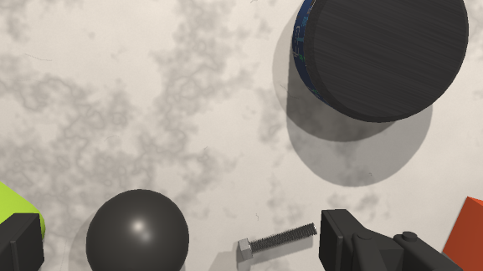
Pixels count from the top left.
Question: If the end effector wanted to touch the spot at x=474, y=120, how should it shift along each of its own axes? Round it.
Answer: 17 cm right; 2 cm up; 9 cm forward

Question: If the end effector wanted to touch the bolt, how should it shift along each of its own axes? Round it.
Answer: 5 cm right; 5 cm down; 8 cm forward

Question: If the end effector wanted to touch the ball, how should it shift along each of its own axes? Round it.
Answer: 2 cm left; 2 cm down; 4 cm forward

Question: If the end effector wanted to touch the can, how should it shift along each of its own axes? Round it.
Answer: 10 cm right; 7 cm up; 6 cm forward

Question: If the end effector wanted to touch the spot at x=175, y=27, how should it shift along each of its own axes? Round it.
Answer: 1 cm left; 8 cm up; 9 cm forward

Question: If the end effector wanted to touch the spot at x=172, y=21, how should it shift along each of its own axes? Round it.
Answer: 1 cm left; 8 cm up; 9 cm forward

